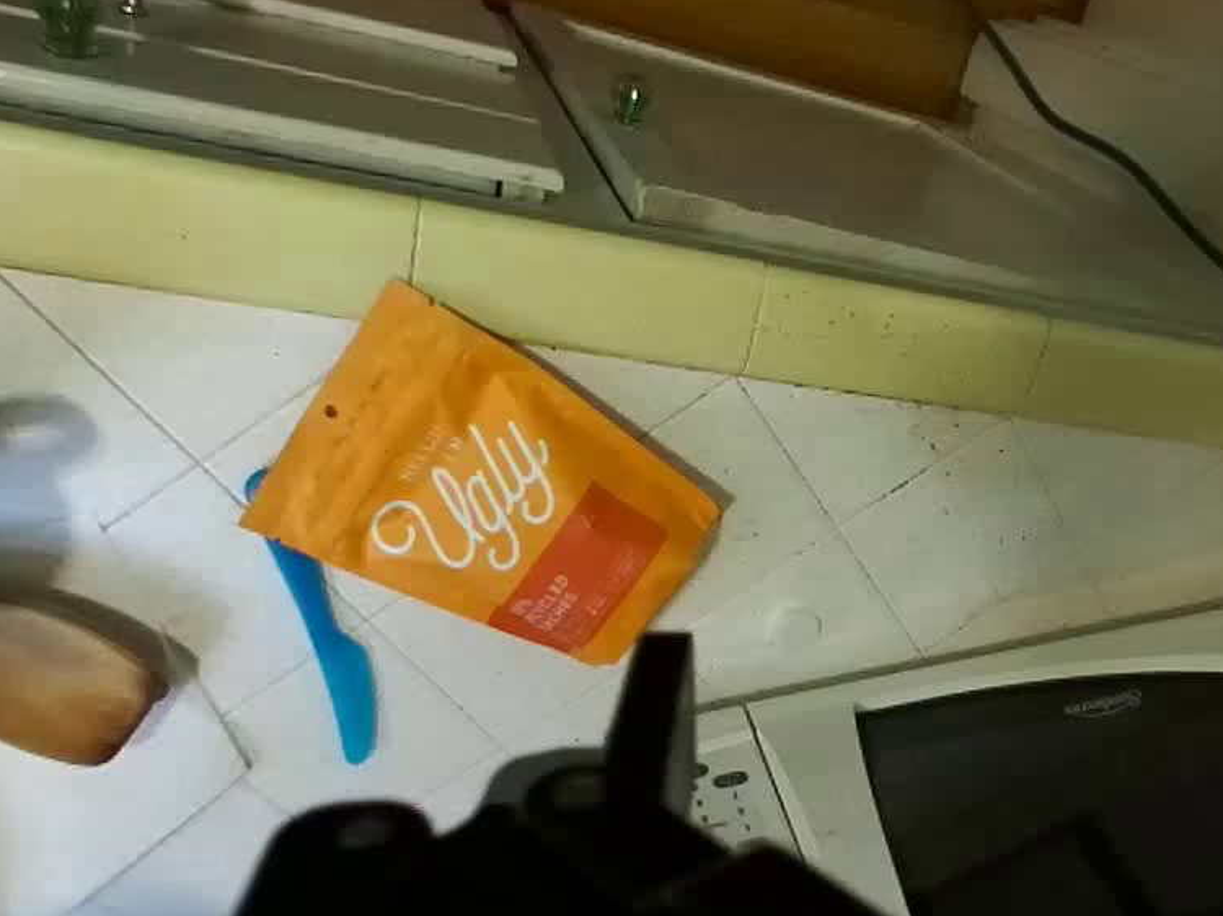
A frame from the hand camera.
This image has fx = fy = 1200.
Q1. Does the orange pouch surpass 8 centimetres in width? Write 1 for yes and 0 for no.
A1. 1

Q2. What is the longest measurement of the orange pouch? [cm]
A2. 19.1 centimetres

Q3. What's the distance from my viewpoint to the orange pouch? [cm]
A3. 52.0 centimetres

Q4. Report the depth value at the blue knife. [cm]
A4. 59.3 centimetres

